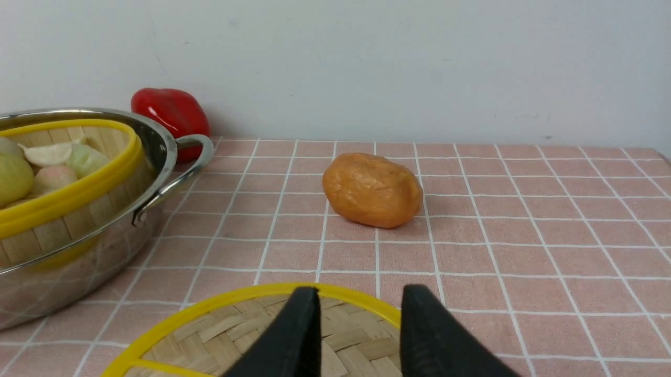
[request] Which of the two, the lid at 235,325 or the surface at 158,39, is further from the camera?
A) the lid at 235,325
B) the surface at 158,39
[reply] B)
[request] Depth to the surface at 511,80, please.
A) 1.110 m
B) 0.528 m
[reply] B)
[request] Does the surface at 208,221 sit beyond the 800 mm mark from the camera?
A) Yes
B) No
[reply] B)
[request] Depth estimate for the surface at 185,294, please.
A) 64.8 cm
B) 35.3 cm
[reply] B)
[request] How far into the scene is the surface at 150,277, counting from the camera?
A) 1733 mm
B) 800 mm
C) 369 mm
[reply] C)
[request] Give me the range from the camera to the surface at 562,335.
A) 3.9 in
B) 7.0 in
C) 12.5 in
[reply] C)
